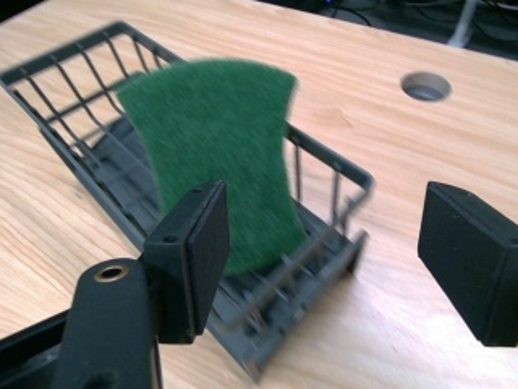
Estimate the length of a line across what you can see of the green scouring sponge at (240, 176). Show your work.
Physical span ≈ 10.5 cm
Opposite edges: (197, 62), (273, 262)
Span in the image = √((273 - 197)² + (262 - 62)²) = 214 px
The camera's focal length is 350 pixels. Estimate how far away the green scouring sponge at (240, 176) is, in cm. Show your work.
Depth = focal length · physical span / span in the image = 350 · 10.5 / 214 = 17.2 cm
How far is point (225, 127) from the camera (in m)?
0.169
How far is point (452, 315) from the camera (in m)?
0.220
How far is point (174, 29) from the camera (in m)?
0.446
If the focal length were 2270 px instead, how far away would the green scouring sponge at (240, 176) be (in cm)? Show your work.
Depth = focal length · physical span / span in the image = 2270 · 10.5 / 214 = 111.4 cm
